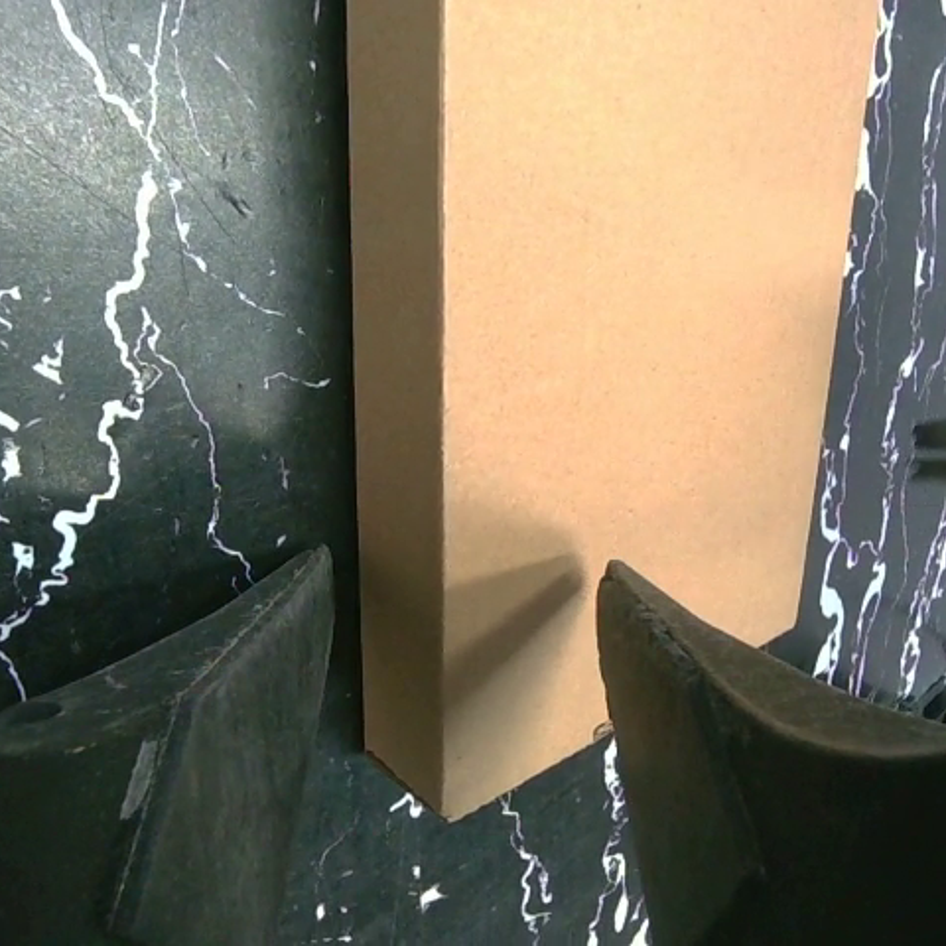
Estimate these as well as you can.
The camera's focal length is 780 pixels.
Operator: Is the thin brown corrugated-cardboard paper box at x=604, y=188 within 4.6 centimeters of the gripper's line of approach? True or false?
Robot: false
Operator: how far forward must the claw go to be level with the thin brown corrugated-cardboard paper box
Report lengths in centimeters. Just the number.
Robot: 4.5
